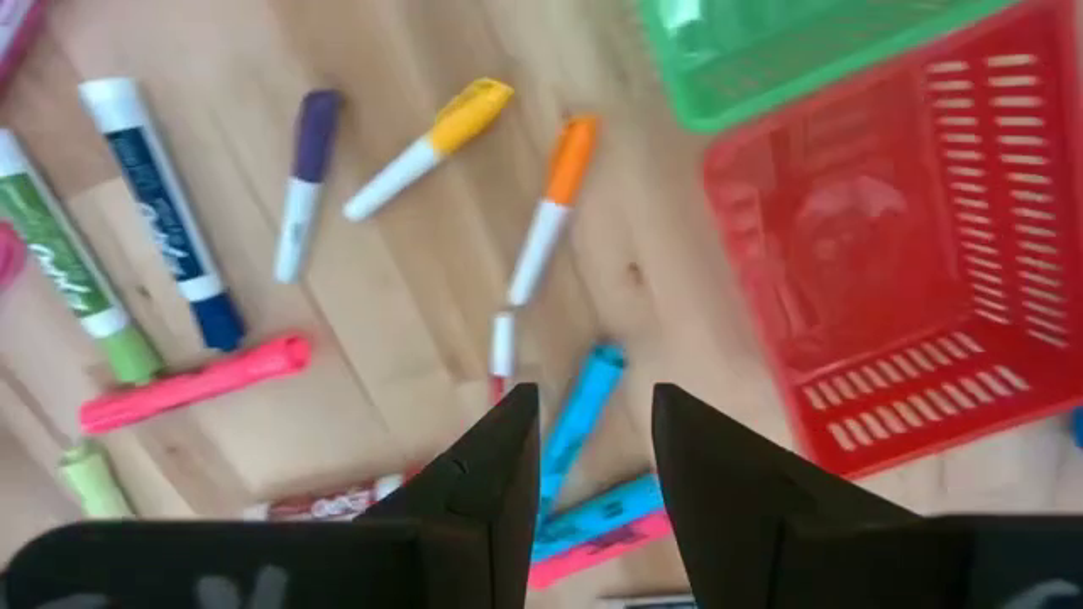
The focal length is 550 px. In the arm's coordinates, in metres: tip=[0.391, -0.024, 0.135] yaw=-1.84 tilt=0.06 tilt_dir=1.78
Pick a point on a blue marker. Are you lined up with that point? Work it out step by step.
Blue marker: at (579, 411)
Spot straight below the gripper: (585, 225)
Gap right in the image ≈ -0.001 m
Gap up in the image ≈ -0.087 m
Image right, in the arm's axes = (cos(yaw), sin(yaw)) = (cos(-1.84), sin(-1.84)) = (-0.266, -0.964)
Image up, in the arm's axes = (-sin(yaw), cos(yaw)) = (0.964, -0.266)
Move = gap right × image right + gap up × image up = -0.001 × (-0.266, -0.964) + (-0.087) × (0.964, -0.266) = (-0.084, 0.024) m
Target = tip + move = (0.391, -0.024) + (-0.084, 0.024) = (0.307, 0.000) m
Distance to move = √((-0.084)² + 0.024²) = 0.087 m
Lined up (within 0.02 m)? 0.087 ≥ 0.02, so no
